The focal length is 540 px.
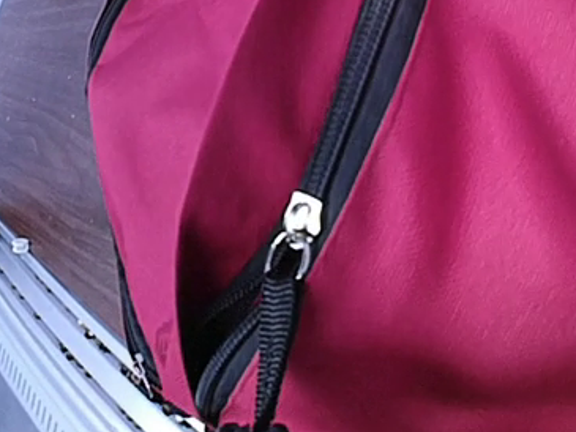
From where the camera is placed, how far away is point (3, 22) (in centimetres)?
63.2

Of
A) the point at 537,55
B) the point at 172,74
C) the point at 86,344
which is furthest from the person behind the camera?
the point at 86,344

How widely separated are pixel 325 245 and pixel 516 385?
0.175 ft

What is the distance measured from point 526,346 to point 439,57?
0.216ft

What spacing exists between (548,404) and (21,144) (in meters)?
0.541

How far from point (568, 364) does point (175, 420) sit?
26.7 cm

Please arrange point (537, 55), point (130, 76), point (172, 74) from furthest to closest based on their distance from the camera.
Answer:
point (130, 76) > point (172, 74) > point (537, 55)

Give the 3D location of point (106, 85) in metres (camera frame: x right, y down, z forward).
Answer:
(-0.092, -0.065, 0.255)

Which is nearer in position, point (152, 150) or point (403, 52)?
point (403, 52)

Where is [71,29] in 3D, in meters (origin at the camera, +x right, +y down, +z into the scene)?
(-0.216, -0.185, 0.482)

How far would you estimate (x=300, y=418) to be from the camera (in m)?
0.126

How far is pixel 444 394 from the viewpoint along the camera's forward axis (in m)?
0.112

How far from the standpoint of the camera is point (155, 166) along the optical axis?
21.7cm

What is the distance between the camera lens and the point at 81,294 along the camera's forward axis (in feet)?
1.290

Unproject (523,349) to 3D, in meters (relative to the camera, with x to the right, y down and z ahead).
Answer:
(0.049, 0.028, 0.102)

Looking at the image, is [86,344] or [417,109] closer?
[417,109]

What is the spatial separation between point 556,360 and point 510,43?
6.7cm

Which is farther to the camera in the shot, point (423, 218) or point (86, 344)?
point (86, 344)

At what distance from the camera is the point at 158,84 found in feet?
0.741

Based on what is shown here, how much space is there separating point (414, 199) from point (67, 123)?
41.3 cm

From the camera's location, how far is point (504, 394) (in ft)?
0.343

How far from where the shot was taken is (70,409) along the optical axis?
377 mm

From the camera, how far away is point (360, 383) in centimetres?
12.0
